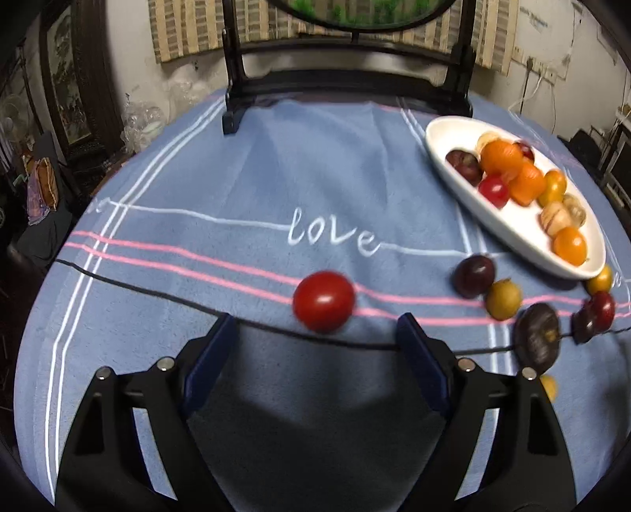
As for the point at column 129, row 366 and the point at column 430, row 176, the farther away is the point at column 430, row 176.
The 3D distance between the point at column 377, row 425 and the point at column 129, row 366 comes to 14.2cm.
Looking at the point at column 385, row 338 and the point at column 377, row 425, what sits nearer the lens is the point at column 377, row 425.
